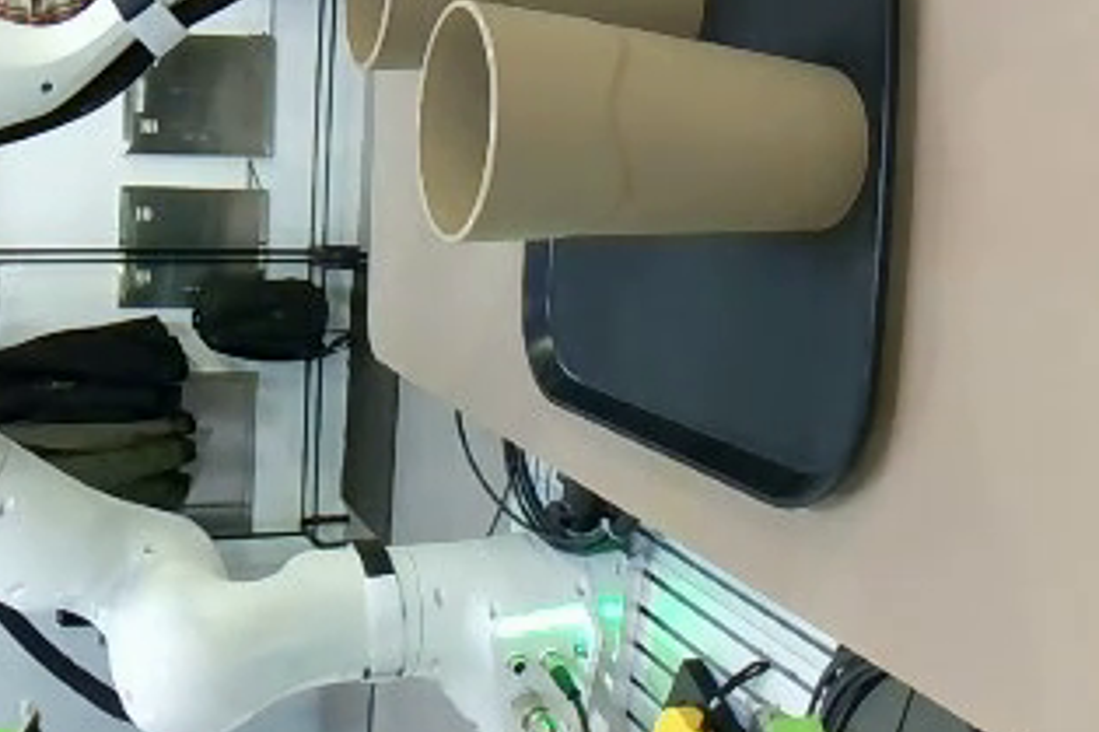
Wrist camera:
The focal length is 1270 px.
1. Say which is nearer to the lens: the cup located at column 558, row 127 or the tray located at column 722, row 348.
The cup is the nearer one.
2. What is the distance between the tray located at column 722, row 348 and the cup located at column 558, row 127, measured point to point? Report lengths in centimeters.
approx 19.8 centimeters
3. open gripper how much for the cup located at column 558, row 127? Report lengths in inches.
It measures about 2.8 inches.
